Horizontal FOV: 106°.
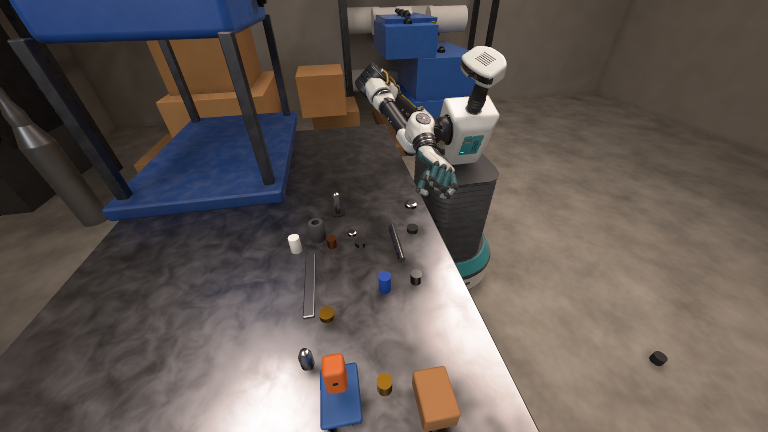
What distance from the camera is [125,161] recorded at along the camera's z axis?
317.7cm

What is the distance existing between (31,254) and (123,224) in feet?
6.569

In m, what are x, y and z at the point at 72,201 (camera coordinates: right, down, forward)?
(-2.286, -0.106, 2.147)

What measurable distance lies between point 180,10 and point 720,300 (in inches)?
109.55

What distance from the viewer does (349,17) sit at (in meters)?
3.291

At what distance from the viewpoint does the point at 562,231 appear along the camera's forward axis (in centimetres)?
215.5

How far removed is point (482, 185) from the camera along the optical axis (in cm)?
132.5

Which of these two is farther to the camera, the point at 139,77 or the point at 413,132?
the point at 139,77

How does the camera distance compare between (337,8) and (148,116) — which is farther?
(148,116)

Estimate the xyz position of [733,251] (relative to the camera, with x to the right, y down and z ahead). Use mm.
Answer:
(2349, 239, 1967)

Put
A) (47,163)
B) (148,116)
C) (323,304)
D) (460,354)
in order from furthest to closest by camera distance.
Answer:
(148,116) → (47,163) → (323,304) → (460,354)

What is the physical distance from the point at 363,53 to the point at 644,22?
3.898 m

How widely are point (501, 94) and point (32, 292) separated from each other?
5.468 meters

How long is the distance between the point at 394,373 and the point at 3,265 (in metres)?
2.945

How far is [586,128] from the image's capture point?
3.710 metres

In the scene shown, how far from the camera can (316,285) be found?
0.725 m

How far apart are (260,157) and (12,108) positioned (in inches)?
83.90

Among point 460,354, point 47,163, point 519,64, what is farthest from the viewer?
point 519,64

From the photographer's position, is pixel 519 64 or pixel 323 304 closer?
pixel 323 304

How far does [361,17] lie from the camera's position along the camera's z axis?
3310mm

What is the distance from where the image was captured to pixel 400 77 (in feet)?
11.350

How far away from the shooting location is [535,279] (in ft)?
5.921

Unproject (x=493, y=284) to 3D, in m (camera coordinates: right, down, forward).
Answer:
(0.666, 0.417, 1.779)
